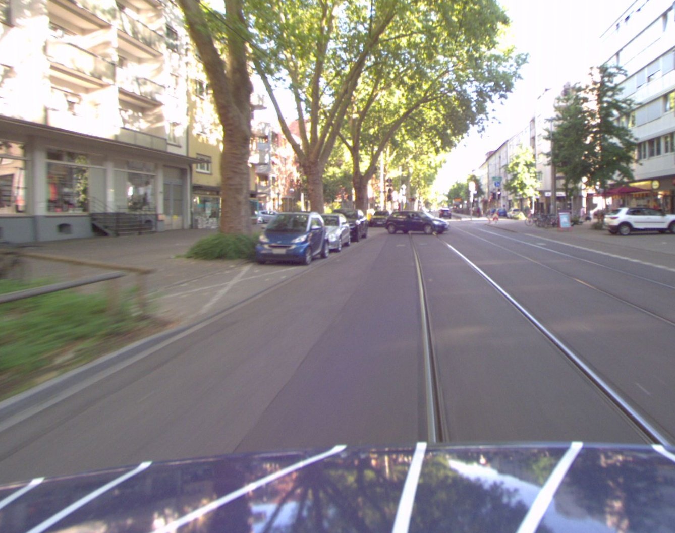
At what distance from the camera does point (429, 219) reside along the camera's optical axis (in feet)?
87.7

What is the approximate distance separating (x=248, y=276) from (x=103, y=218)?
51.9 ft

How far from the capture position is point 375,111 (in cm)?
4252

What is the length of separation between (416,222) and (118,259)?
15.4 meters

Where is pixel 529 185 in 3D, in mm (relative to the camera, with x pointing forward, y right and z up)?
(53970, 24643, 10142)

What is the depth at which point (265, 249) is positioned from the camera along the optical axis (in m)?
13.4

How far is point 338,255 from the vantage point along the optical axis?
17.0 meters

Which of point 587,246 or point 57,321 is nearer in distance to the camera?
point 57,321

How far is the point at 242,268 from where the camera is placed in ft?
44.9

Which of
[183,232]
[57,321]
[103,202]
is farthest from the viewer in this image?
[183,232]

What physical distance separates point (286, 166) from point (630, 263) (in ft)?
212

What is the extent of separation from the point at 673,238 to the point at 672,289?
1430cm

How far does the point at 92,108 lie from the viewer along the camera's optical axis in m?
25.3

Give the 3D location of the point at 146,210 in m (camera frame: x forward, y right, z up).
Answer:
(29.68, -10.86, 3.52)

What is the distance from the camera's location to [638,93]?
2920 cm

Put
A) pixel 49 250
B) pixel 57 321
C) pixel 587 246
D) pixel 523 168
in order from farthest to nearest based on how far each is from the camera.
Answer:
1. pixel 523 168
2. pixel 49 250
3. pixel 587 246
4. pixel 57 321

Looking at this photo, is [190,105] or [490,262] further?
[190,105]

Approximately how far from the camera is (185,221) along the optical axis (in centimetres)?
3335

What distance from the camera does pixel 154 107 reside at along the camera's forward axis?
2937 centimetres

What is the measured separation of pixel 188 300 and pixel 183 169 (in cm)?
2549

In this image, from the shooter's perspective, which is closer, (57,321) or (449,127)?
(57,321)

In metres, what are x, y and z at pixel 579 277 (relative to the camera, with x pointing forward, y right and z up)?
(9.89, 5.65, -0.26)

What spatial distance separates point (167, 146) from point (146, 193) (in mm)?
3319
